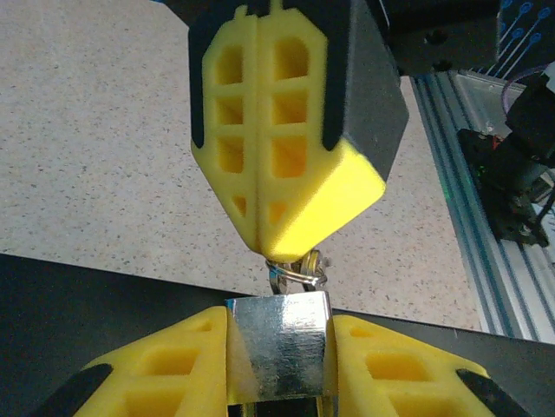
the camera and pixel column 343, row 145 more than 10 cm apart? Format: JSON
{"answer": false}
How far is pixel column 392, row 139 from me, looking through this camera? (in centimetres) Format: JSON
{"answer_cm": 10.0}
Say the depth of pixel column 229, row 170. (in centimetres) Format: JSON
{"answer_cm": 9.9}
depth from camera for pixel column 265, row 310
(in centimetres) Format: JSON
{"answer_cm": 8.9}
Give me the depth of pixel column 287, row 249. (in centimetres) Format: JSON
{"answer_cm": 9.1}
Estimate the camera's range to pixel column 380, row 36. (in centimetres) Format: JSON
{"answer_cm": 8.3}
